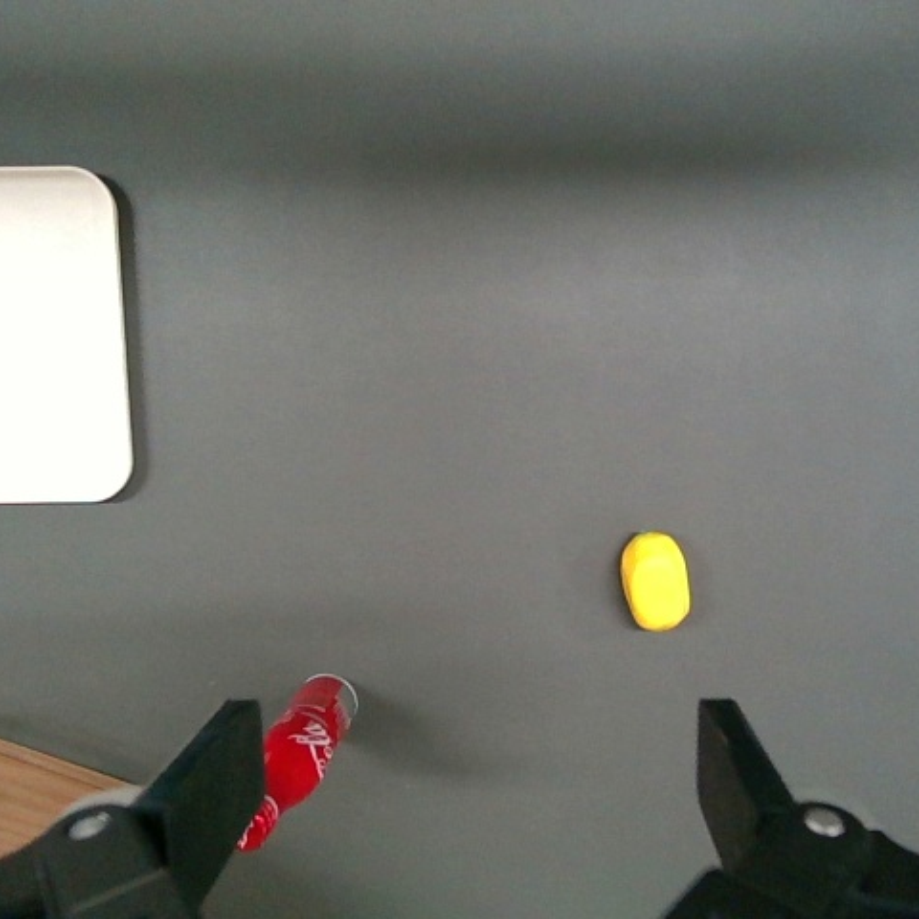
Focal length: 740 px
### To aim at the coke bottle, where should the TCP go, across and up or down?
left 14.3 cm, then down 19.8 cm

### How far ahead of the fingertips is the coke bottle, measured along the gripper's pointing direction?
about 33.9 cm

